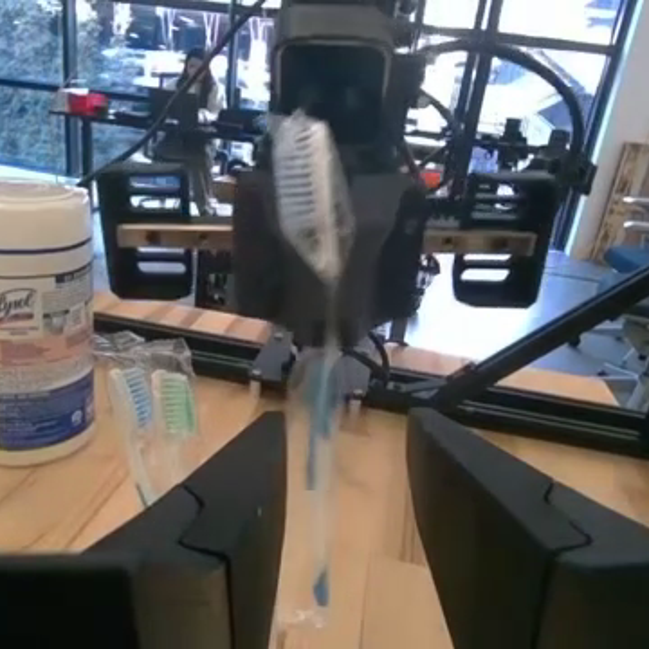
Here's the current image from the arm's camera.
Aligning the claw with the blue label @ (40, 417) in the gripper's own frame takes 22cm to the left and 17cm down.
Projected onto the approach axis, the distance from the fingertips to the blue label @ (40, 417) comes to 31cm.
